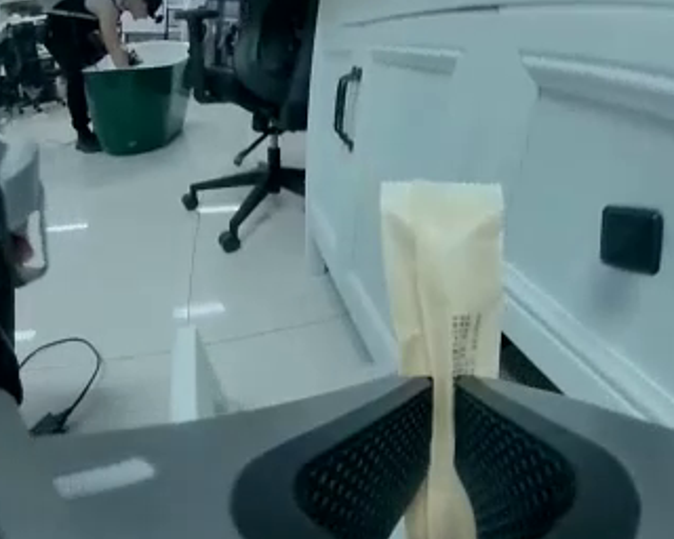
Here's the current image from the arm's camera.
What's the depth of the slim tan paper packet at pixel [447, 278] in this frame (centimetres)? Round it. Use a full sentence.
Judging by eye, the slim tan paper packet at pixel [447, 278] is 11 cm from the camera.

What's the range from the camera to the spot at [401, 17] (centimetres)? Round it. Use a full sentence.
The distance between the lens and the spot at [401, 17] is 27 cm.

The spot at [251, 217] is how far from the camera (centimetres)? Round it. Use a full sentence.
In this image, the depth of the spot at [251, 217] is roughly 124 cm.

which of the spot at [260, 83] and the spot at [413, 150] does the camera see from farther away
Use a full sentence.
Of the spot at [260, 83] and the spot at [413, 150], the more remote from the camera is the spot at [260, 83].

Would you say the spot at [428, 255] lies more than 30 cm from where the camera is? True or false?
false

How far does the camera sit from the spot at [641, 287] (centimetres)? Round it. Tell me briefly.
The scene depth at the spot at [641, 287] is 10 cm.

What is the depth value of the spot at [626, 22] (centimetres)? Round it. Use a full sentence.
The camera sees the spot at [626, 22] at a depth of 7 cm.

